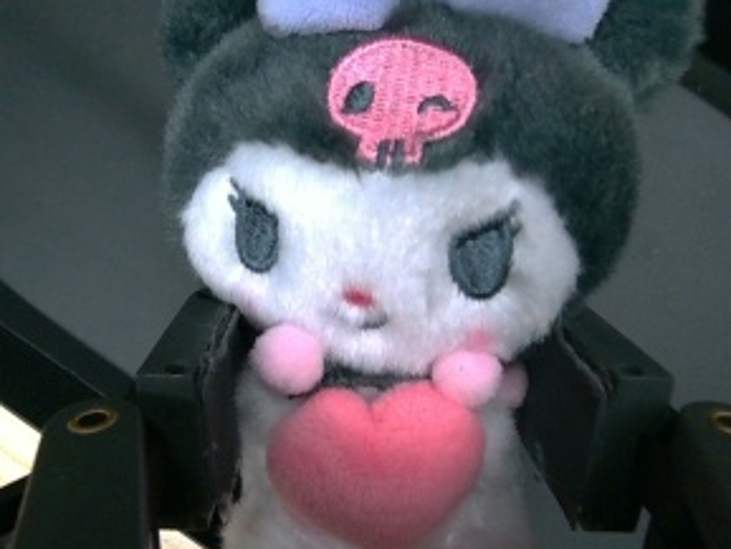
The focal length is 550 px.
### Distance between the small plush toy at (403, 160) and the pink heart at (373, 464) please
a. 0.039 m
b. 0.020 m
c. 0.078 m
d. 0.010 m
a. 0.039 m

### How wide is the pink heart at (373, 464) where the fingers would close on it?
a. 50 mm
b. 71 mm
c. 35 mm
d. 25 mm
d. 25 mm

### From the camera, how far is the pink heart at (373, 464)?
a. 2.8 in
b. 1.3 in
a. 2.8 in

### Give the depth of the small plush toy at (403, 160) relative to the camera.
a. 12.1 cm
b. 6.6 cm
b. 6.6 cm

